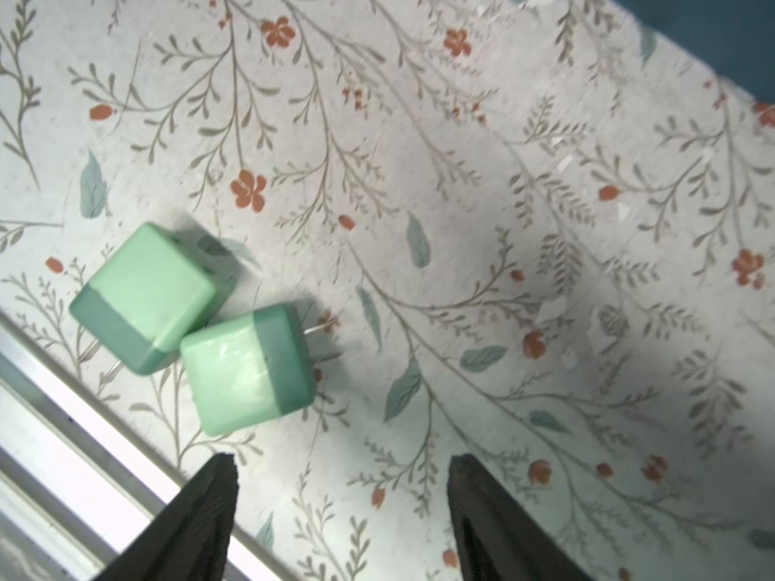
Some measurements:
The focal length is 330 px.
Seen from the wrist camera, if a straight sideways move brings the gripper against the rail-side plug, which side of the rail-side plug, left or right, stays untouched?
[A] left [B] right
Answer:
[A] left
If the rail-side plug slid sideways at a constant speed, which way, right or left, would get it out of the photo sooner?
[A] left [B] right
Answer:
[A] left
